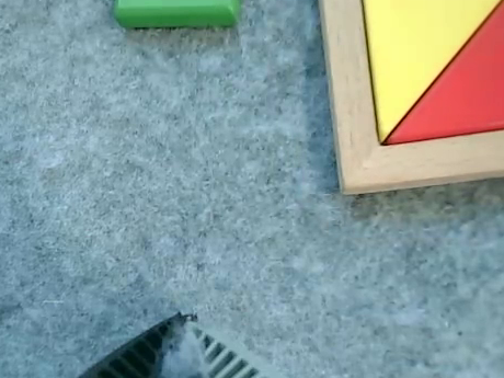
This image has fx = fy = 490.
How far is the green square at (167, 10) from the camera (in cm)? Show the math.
Actual span: about 3.6 cm
Edge pixels: (114, 10), (239, 10)
Span in pixels = 239 - 114 = 125 px
Depth = focal length * actual span / span in pixels = 490 * 3.6 / 125 = 14.1 cm
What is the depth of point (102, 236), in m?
0.145
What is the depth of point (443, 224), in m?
0.128
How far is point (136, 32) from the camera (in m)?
0.150
